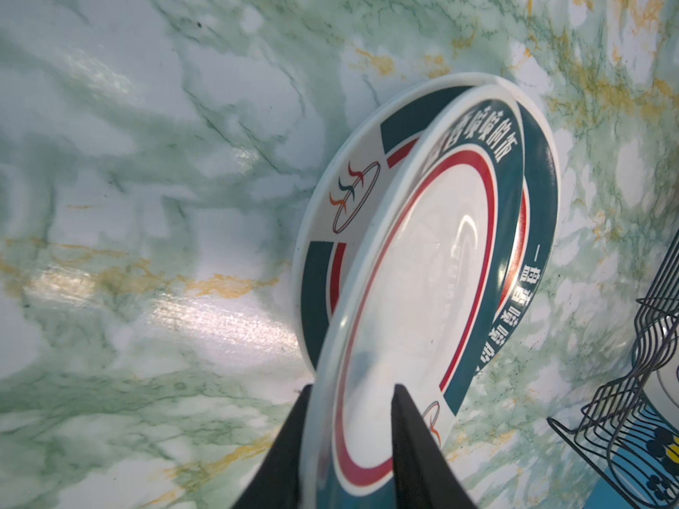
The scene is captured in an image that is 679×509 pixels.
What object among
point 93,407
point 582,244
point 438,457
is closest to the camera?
point 438,457

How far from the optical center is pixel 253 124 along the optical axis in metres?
0.115

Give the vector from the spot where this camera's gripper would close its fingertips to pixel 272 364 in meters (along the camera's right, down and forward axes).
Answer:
(-0.039, 0.010, 0.061)

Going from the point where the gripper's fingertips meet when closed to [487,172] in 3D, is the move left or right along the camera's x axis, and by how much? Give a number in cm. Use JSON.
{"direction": "right", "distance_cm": 7.0}

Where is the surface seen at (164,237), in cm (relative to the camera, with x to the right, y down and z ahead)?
(-7.0, -0.7, 11.6)

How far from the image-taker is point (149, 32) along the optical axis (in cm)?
9.4

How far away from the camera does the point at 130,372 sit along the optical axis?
0.129 metres

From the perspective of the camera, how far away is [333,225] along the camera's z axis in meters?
0.121

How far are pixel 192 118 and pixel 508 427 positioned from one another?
394 millimetres

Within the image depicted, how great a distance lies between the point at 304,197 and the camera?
134 mm

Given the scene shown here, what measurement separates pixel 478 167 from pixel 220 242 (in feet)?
0.405

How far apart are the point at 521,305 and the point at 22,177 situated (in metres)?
0.266

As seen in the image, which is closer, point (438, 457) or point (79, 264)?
point (438, 457)

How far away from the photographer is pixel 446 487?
0.197ft

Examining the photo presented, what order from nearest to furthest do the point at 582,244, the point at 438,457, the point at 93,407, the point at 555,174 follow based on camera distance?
the point at 438,457 → the point at 93,407 → the point at 555,174 → the point at 582,244

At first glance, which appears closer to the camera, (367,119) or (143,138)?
(143,138)

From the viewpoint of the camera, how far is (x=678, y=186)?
1.029ft

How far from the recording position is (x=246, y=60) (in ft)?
0.351

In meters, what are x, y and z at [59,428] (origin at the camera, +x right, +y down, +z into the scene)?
(-0.115, 0.066, 0.125)

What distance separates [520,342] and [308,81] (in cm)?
28.1

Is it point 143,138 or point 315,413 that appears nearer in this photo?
point 315,413

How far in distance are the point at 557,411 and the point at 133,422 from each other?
458mm

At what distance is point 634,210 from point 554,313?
13.6 cm

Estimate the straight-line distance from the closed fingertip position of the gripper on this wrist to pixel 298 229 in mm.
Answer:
74

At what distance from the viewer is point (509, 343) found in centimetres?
26.1

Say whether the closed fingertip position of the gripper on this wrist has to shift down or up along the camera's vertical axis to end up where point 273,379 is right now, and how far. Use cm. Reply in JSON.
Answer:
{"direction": "down", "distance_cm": 1.9}

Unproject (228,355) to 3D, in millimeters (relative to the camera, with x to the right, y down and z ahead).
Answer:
(-54, 46, 146)
